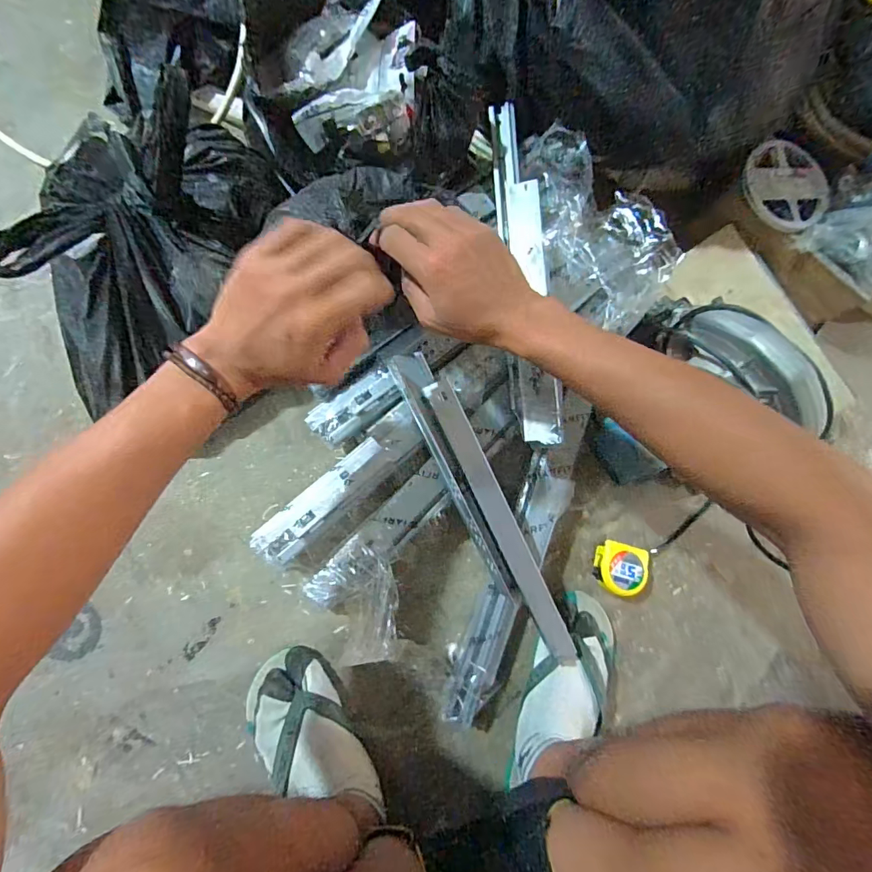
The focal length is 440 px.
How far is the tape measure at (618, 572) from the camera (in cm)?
59.1
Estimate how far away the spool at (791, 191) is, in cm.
61.5
